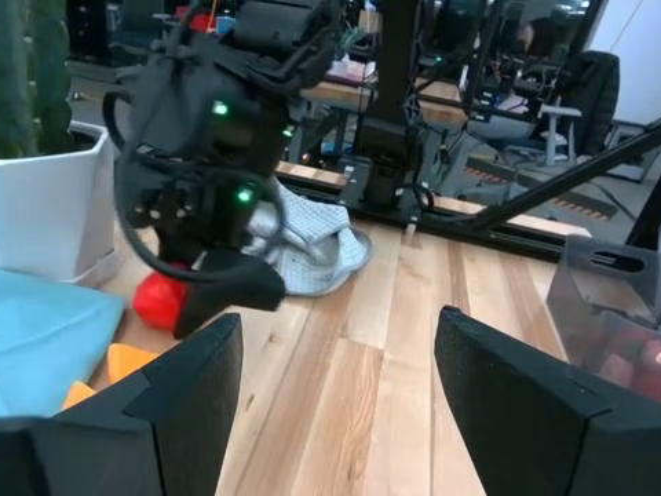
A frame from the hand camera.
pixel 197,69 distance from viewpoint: 278 mm
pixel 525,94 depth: 2496 mm
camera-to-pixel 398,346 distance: 427 mm
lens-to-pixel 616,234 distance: 3094 mm
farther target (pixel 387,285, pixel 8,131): Pixel 387,285
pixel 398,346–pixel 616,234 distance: 3235 mm
